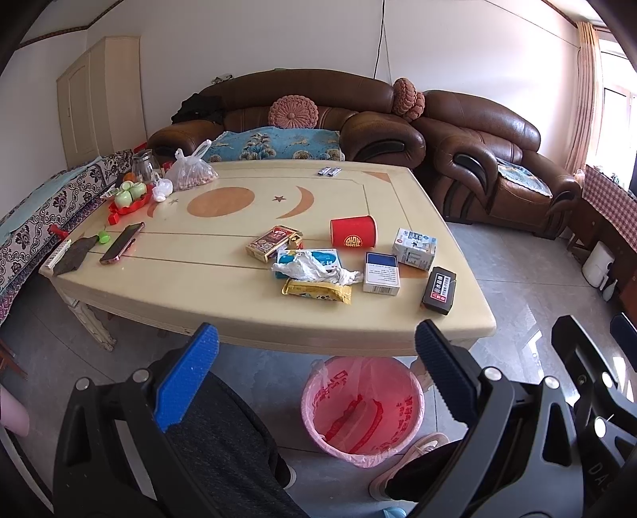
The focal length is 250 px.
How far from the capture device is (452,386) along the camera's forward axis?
0.238ft

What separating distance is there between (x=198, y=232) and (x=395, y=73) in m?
2.084

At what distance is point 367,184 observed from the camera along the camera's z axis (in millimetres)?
772

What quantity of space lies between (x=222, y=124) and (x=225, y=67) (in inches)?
26.71

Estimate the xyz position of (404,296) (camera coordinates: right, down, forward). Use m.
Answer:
(0.148, 0.070, 0.403)

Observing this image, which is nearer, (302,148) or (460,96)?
(302,148)

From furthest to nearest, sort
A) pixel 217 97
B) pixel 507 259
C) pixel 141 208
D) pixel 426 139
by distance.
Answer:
pixel 217 97
pixel 426 139
pixel 507 259
pixel 141 208

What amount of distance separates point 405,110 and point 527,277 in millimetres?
1500

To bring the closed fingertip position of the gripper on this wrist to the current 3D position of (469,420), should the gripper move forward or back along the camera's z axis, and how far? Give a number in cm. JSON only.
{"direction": "back", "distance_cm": 7.3}

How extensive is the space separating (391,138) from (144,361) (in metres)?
1.593

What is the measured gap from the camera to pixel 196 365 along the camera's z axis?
86 mm

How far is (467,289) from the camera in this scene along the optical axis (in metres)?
0.411

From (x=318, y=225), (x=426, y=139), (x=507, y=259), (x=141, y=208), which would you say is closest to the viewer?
(x=318, y=225)

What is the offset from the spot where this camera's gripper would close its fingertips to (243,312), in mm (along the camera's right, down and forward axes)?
(-119, 55, 241)

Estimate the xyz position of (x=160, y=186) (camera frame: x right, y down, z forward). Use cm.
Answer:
(-52.4, -23.1, 66.3)

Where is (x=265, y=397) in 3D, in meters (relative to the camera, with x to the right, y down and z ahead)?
(-0.168, 0.447, 0.672)

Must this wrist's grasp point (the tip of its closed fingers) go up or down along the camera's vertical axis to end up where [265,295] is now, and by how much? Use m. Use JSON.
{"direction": "down", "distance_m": 0.030}

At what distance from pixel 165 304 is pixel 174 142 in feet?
4.815

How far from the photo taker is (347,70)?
64.92 inches

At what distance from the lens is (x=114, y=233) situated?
54.9 centimetres

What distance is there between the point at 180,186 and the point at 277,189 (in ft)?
1.206

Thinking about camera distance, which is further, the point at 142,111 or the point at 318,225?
the point at 142,111

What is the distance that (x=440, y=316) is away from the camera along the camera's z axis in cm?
36.5

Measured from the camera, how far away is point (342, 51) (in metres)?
1.539

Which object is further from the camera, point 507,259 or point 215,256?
point 507,259

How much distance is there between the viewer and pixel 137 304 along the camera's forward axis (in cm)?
37.6

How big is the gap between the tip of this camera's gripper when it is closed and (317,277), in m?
0.277
